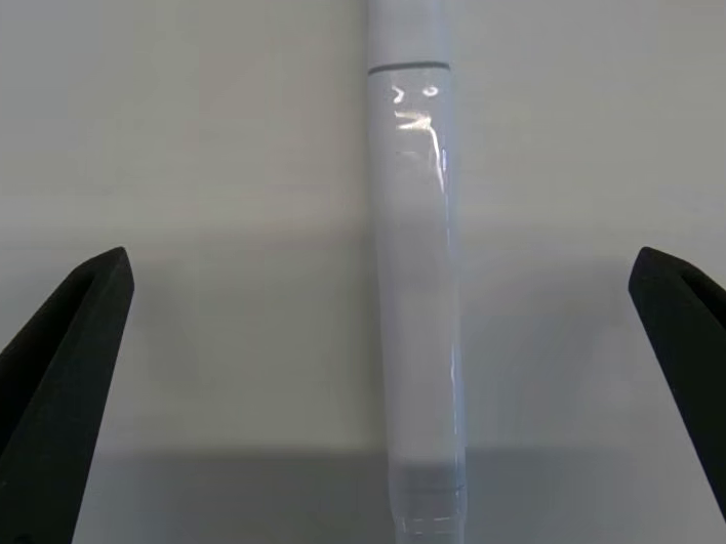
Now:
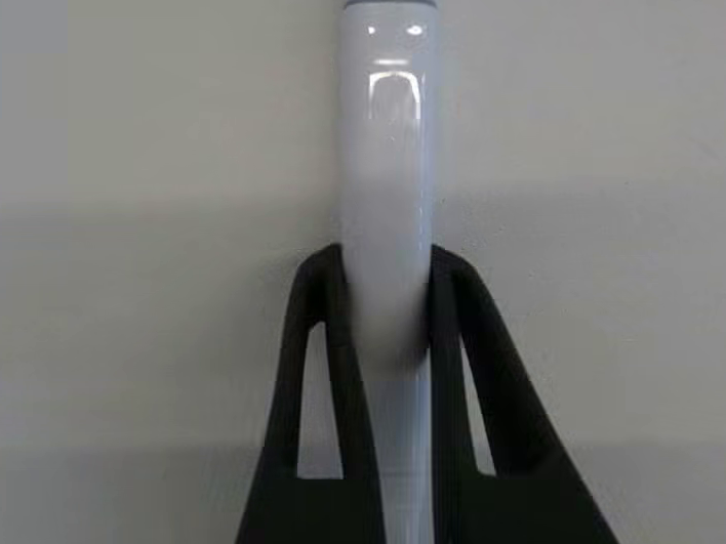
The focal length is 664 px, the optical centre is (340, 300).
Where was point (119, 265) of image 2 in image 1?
[155, 299]
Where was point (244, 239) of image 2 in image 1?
[268, 278]
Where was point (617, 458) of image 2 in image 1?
[600, 482]
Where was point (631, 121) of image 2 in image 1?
[611, 181]
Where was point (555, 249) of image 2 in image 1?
[544, 292]
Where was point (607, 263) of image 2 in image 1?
[591, 306]
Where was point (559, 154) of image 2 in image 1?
[548, 208]
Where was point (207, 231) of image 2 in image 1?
[235, 270]
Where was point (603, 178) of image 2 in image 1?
[587, 230]
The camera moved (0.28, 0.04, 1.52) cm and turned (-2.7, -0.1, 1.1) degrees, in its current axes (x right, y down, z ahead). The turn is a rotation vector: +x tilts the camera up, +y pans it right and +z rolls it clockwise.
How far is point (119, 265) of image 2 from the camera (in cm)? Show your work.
In image 1: (155, 299)
Lens distortion: small
Corrected for the turn = (155, 299) rotated by (2.7, 0.1, -1.1) degrees = (156, 271)
Disparity in x = 156 - 119 = 37 px
Pixels from centre = 156 - 340 = -184 px
Depth = (focal length * move right - pixels from centre * move ahead) / disparity = (664 * 0.28 - (-184) * 1.52) / 37 = (185.92 - (-279.68)) / 37 = 465.6 / 37 = 12.6 cm
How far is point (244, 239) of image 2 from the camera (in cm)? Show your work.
In image 1: (268, 278)
Lens distortion: small
Corrected for the turn = (268, 278) rotated by (2.7, 0.1, -1.1) degrees = (268, 248)
Disparity in x = 268 - 244 = 24 px
Pixels from centre = 268 - 340 = -72 px
Depth = (focal length * move right - pixels from centre * move ahead) / disparity = (664 * 0.28 - (-72) * 1.52) / 24 = (185.92 - (-109.44)) / 24 = 295.36 / 24 = 12.3 cm
